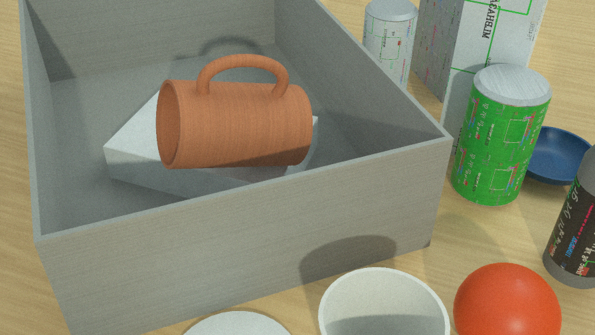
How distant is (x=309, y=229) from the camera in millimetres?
447

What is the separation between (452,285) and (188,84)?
0.270 metres

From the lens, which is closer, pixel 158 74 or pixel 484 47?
pixel 484 47

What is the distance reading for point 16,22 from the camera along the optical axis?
0.845 metres

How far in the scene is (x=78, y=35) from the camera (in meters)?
0.695

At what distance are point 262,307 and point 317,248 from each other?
0.213 ft

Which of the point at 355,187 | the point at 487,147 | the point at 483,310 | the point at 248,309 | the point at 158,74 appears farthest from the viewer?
the point at 158,74

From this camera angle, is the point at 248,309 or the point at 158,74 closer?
the point at 248,309

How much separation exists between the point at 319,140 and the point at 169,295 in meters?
0.263

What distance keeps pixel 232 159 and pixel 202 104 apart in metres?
0.053

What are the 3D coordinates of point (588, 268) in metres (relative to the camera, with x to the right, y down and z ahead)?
(0.233, 0.081, 0.471)

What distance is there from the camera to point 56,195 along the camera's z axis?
495 mm

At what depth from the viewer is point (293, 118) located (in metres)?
0.486

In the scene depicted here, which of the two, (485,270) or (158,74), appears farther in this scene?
(158,74)

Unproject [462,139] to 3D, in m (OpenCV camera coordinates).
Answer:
(0.152, -0.025, 0.543)

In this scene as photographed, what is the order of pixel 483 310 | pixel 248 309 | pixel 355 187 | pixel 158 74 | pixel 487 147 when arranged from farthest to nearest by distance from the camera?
pixel 158 74
pixel 487 147
pixel 248 309
pixel 355 187
pixel 483 310

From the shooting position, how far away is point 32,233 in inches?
20.81

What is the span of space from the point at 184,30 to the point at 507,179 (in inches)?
17.01

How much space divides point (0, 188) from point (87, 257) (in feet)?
0.816

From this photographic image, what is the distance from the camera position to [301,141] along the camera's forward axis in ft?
1.619

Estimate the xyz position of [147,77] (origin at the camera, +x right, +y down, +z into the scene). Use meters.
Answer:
(-0.186, -0.111, 0.728)

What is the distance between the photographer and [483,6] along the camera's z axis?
515 millimetres

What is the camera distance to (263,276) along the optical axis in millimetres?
461
